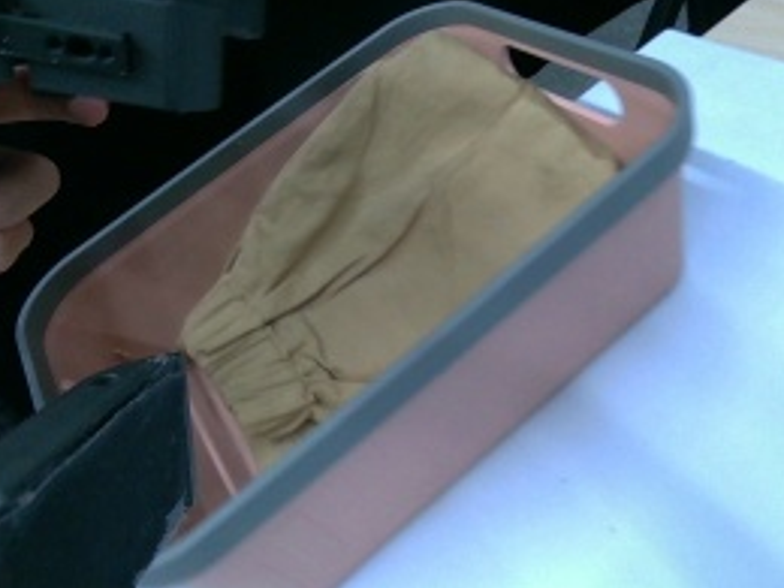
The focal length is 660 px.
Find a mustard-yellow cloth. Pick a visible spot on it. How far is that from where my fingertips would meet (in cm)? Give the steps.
Where the fingertips would meet: pixel (497, 363), depth: about 11.2 cm
Mustard-yellow cloth: pixel (447, 164), depth: about 33.5 cm
Ahead = object depth - fingertip depth = 33.5 - 11.2 = 22.3 cm
Right of the fingertips: about -0.8 cm
Down from the fingertips: about -8.9 cm
Distance = sqrt(ahead^2 + right^2 + down^2) = sqrt(22.3^2 + (-0.8)^2 + (-8.9)^2) = 24.0 cm
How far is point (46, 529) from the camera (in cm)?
6.1
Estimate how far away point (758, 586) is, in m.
0.216
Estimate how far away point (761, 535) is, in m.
0.224
